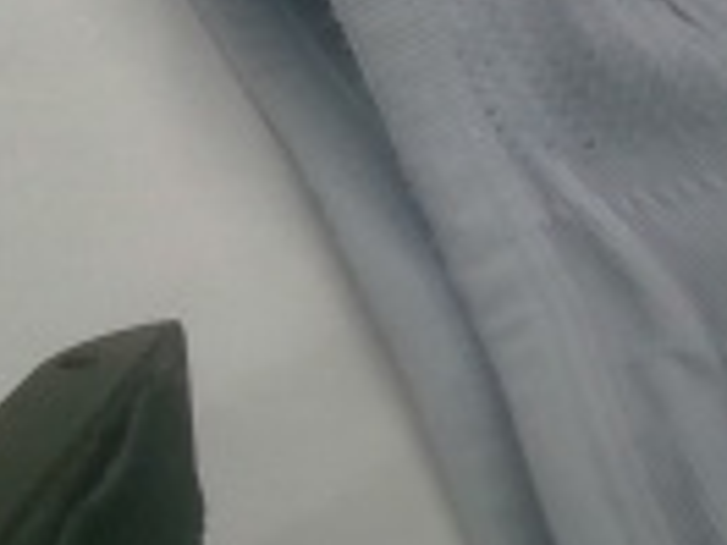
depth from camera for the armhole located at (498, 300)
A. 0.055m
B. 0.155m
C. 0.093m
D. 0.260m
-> B
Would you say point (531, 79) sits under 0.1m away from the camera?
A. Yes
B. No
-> B
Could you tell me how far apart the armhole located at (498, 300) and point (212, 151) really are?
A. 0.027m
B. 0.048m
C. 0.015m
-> B
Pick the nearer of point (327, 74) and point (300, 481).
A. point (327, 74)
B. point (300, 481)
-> B
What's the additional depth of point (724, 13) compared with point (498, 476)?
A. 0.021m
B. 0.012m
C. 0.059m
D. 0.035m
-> D
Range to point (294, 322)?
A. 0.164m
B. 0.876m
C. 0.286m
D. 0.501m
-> A
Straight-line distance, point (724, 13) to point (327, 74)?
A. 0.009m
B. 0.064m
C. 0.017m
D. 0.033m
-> B
